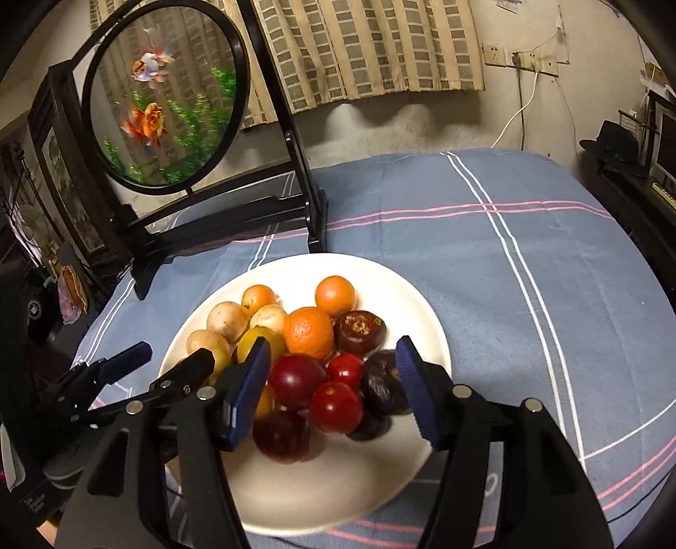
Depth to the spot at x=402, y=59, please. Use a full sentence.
Along the camera's viewing axis, the spot at x=402, y=59 is 56.8 cm out.
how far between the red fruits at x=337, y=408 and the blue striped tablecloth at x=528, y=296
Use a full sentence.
The red fruits at x=337, y=408 and the blue striped tablecloth at x=528, y=296 are 18.9 cm apart.
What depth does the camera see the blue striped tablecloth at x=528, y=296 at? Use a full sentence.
The distance between the lens and the blue striped tablecloth at x=528, y=296 is 18.5 cm.
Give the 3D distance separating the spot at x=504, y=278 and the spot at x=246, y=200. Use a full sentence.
The actual distance between the spot at x=504, y=278 and the spot at x=246, y=200 is close to 46.0 cm.
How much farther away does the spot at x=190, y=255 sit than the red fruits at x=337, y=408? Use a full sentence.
Relative to the red fruits at x=337, y=408, the spot at x=190, y=255 is further back by 27.8 cm.
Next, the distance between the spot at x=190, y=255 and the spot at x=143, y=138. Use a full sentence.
distance from the spot at x=190, y=255 to the spot at x=143, y=138 is roughly 22.0 cm
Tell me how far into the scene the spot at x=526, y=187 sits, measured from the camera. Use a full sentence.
The estimated depth of the spot at x=526, y=187 from the camera is 28.0 cm.
